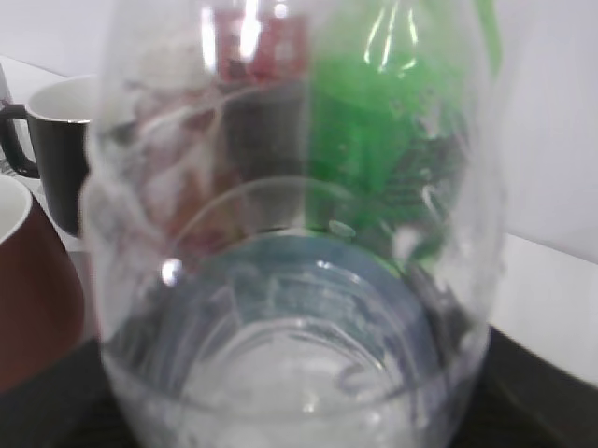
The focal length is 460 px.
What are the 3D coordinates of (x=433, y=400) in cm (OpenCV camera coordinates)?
(2.7, 4.0, 9.4)

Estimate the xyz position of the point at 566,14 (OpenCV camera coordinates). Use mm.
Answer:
(146, -106, 254)

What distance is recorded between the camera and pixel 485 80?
0.29 meters

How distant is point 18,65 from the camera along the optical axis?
0.57 metres

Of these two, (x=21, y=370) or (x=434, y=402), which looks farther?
(x=21, y=370)

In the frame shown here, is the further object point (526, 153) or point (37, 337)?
point (526, 153)

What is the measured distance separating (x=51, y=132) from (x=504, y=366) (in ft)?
0.90

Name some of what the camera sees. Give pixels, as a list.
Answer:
- cestbon [374,121]

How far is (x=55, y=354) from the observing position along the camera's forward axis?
0.22 m

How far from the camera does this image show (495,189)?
0.32 m

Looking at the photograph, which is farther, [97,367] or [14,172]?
[14,172]

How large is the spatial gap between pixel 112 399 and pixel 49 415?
0.01 meters

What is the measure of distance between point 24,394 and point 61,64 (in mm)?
543

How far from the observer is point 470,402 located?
0.243 ft

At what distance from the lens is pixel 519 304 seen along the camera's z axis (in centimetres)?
27.2

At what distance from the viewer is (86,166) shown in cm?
28.5

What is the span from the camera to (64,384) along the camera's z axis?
0.233 ft

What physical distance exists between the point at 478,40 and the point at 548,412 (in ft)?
0.89
